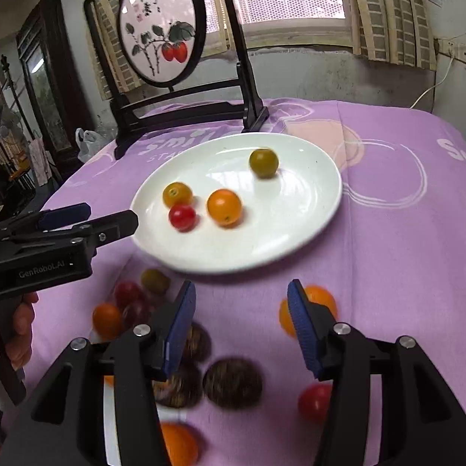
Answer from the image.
Which vertical edge of the picture, left or right, is furthest from the red cherry tomato near (127, 291)?
Answer: right
If the arm picks up the small orange near (224, 205) and sets it down on the red cherry tomato near (127, 291), is its sideways motion in the image rightward?
Answer: no
In top-left-origin pixel coordinates, is the y of the small orange near (224, 205) minus the y of the red cherry tomato near (127, 291) positive or negative?
Answer: negative
